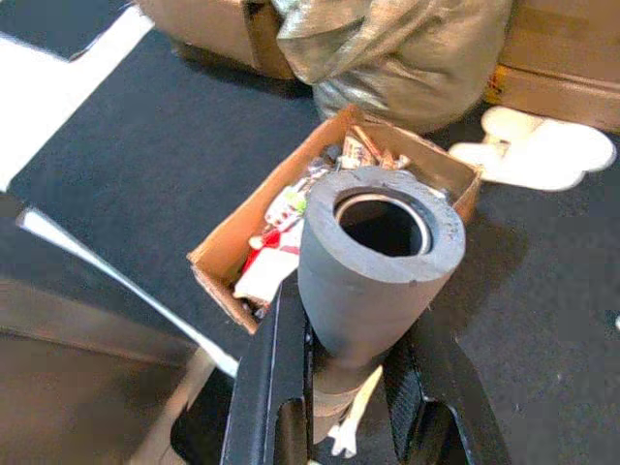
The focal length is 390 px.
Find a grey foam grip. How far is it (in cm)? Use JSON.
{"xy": [364, 295], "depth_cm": 6.2}
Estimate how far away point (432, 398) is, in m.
0.066
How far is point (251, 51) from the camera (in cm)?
104.6
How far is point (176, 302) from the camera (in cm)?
93.2
